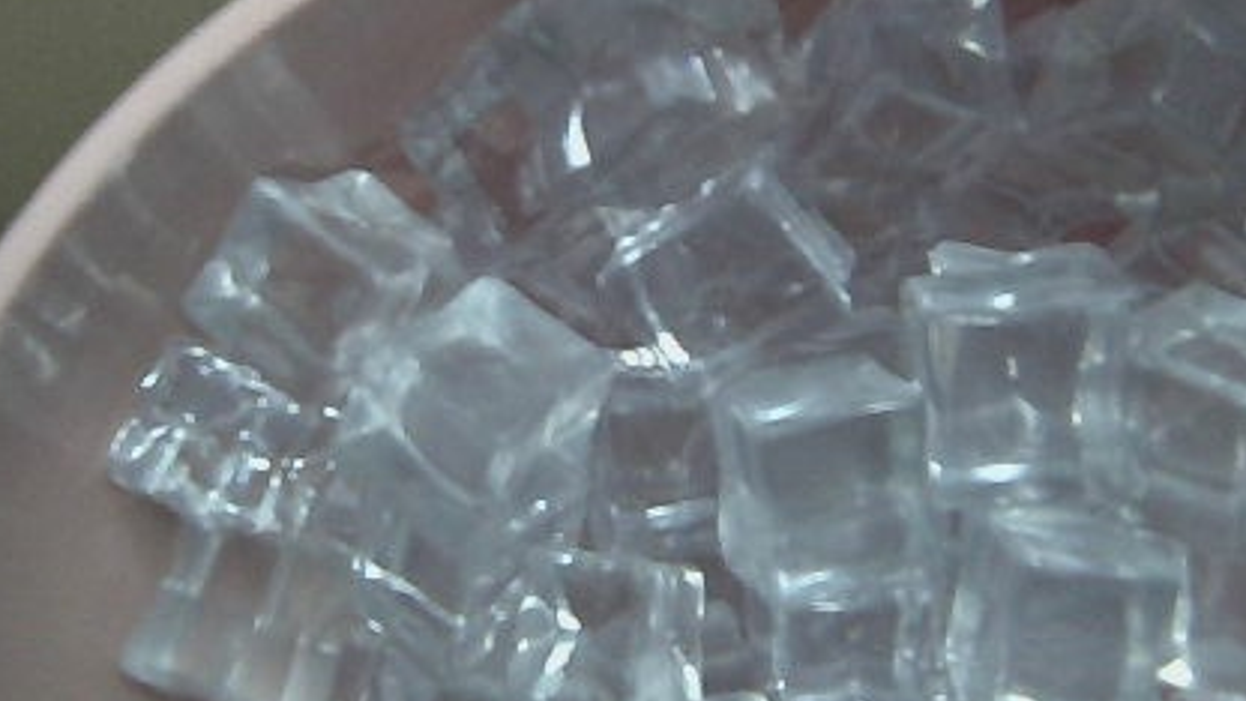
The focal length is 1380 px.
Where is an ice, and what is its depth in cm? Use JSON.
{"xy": [330, 259], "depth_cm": 16.1}
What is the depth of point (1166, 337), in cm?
16.0
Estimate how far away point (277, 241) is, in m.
0.159
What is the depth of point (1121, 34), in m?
0.154
